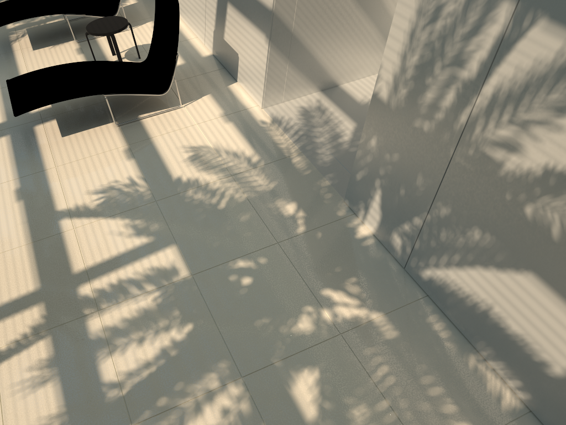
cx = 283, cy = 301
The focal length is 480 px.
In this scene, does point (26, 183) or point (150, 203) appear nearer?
point (150, 203)

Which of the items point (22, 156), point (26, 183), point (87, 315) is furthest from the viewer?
point (22, 156)

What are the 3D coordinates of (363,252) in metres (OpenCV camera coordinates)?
(0.70, -0.44, 4.22)

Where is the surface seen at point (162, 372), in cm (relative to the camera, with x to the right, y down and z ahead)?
(-89, 52, 357)

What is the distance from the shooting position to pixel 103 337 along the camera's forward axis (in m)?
3.81

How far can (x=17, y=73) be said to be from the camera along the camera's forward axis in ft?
22.3

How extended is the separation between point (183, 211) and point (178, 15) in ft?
7.44

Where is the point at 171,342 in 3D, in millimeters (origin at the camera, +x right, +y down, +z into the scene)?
(-868, 314, 3736)

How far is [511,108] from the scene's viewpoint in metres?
2.84

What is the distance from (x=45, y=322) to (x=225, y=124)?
3095 mm

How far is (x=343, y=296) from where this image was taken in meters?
3.92

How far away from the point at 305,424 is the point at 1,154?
478 cm

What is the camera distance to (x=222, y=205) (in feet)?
15.5

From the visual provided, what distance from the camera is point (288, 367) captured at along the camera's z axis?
3536 millimetres

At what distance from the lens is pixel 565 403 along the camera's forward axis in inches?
116

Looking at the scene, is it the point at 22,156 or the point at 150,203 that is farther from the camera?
the point at 22,156

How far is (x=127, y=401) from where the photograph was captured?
3.44 m

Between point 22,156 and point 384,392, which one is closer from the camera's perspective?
point 384,392

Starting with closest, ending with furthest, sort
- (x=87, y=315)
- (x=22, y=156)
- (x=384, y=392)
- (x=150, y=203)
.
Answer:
(x=384, y=392)
(x=87, y=315)
(x=150, y=203)
(x=22, y=156)

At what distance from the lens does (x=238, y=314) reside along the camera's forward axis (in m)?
3.87

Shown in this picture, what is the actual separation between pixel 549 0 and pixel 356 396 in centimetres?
253

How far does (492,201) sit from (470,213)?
20 cm

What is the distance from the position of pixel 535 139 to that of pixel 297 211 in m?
2.27
